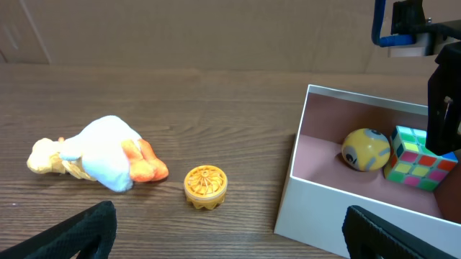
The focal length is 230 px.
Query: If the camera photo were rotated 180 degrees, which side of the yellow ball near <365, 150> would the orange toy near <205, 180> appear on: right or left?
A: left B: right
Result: B: right
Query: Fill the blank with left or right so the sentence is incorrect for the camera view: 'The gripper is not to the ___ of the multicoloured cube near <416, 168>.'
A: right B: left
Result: B: left
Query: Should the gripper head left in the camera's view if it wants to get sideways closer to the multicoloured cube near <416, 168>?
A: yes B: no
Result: B: no
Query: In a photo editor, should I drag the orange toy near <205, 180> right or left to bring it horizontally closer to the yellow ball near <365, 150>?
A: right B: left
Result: A: right
